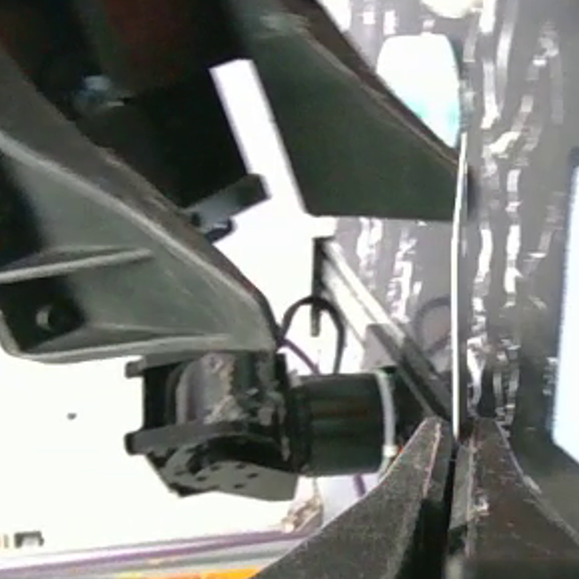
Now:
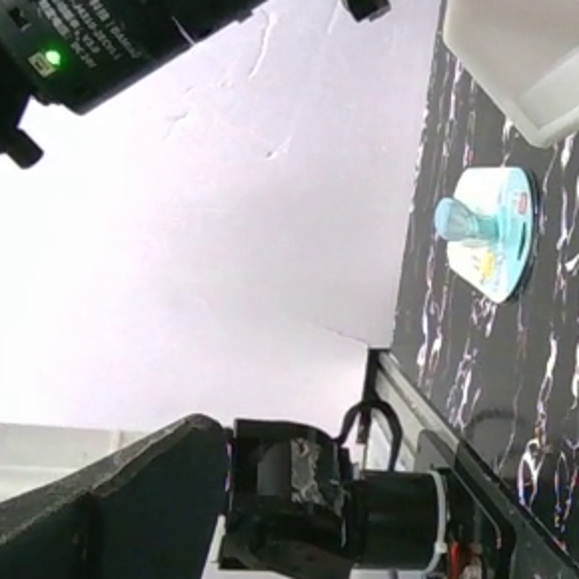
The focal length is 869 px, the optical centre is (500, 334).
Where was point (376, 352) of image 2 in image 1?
[320, 241]
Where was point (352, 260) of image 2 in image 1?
hidden
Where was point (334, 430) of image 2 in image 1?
[284, 325]
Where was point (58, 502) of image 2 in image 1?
on the gripper
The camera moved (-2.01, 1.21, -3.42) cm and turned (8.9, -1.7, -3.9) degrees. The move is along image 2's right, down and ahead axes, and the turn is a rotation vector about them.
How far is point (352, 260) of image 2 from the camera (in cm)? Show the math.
Match in image 1: hidden, so can't triangulate
Depth by eye ~ 80.9 cm
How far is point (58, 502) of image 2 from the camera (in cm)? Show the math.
Match in image 1: it moves with the camera, so can't triangulate
Depth by eye ~ 10.0 cm
